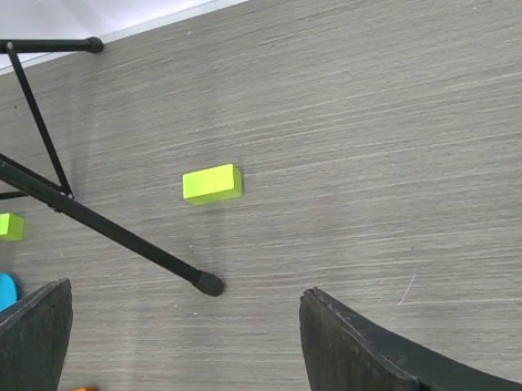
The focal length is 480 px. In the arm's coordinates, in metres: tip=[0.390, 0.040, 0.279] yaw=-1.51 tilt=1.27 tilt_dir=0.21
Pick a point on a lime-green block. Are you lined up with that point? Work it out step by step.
Lime-green block: at (210, 184)
Going straight down, the gripper lands at: (331, 367)
Gap right in the image ≈ -0.087 m
Gap up in the image ≈ 0.164 m
Image right, in the arm's axes = (cos(yaw), sin(yaw)) = (cos(-1.51), sin(-1.51)) = (0.061, -0.998)
Image up, in the arm's axes = (-sin(yaw), cos(yaw)) = (0.998, 0.061)
Move = gap right * image right + gap up * image up = -0.087 * (0.061, -0.998) + 0.164 * (0.998, 0.061) = (0.158, 0.097) m
New position = tip + move = (0.390, 0.040) + (0.158, 0.097) = (0.548, 0.137) m
Distance to move = sqrt(0.158^2 + 0.097^2) = 0.185 m
Lined up (within 0.02 m)? 0.185 >= 0.02, so no
